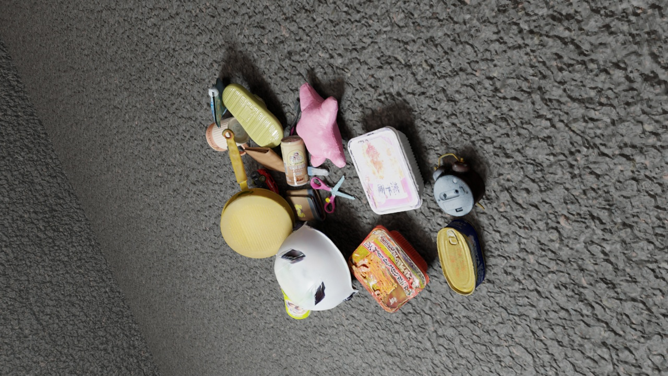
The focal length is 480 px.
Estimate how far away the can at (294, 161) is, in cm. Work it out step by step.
Edge pixels: (291, 135), (299, 186)
Real span ≈ 12.7 cm
Apparent span = √((299 − 291)² + (186 − 135)²) = 52 px
Distance = focal length × real span ÷ apparent span = 480 × 12.7 ÷ 52 = 117.2 cm
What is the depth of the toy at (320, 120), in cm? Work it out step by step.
Edge pixels: (306, 82), (318, 166)
Real span ≈ 19.1 cm
Apparent span = √((318 − 306)² + (166 − 82)²) = 85 px
Distance = focal length × real span ÷ apparent span = 480 × 19.1 ÷ 85 = 107.9 cm
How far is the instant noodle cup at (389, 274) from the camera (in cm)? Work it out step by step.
Edge pixels: (363, 239), (414, 296)
Real span ≈ 17.2 cm
Apparent span = √((414 − 363)² + (296 − 239)²) = 76 px
Distance = focal length × real span ÷ apparent span = 480 × 17.2 ÷ 76 = 108.6 cm
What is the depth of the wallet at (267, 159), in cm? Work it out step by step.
Edge pixels: (246, 147), (284, 171)
Real span ≈ 11.8 cm
Apparent span = √((284 − 246)² + (171 − 147)²) = 45 px
Distance = focal length × real span ÷ apparent span = 480 × 11.8 ÷ 45 = 125.9 cm
